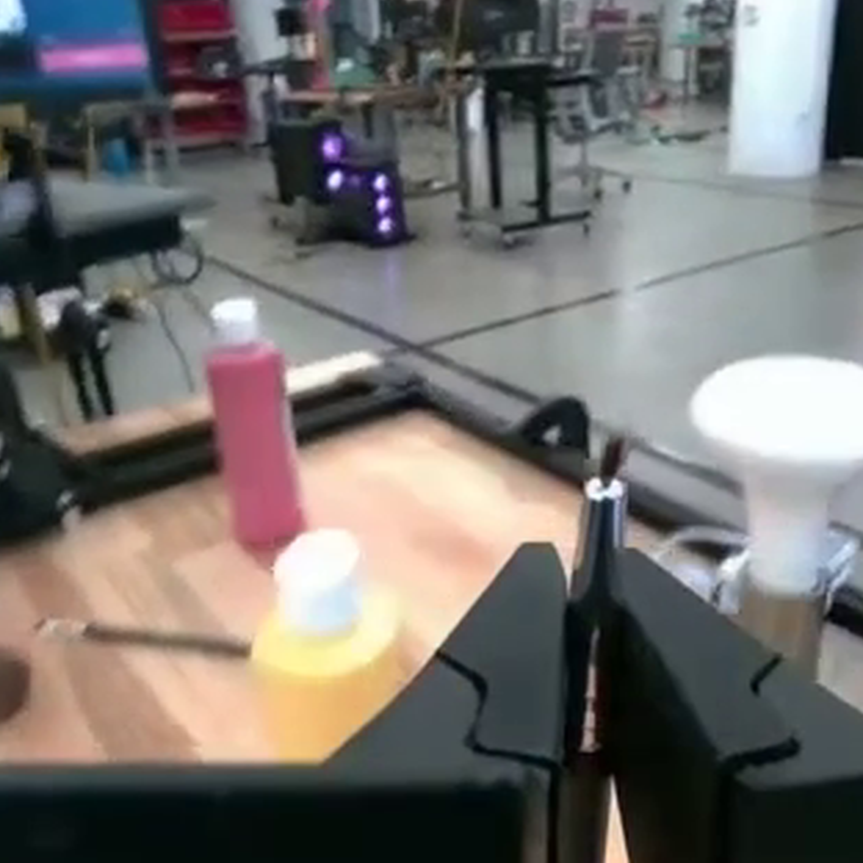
The real-world width of the white cap near [319, 560] is close to 2.6 centimetres.
The distance from the camera to the white cap near [319, 560] is 29.4 centimetres.
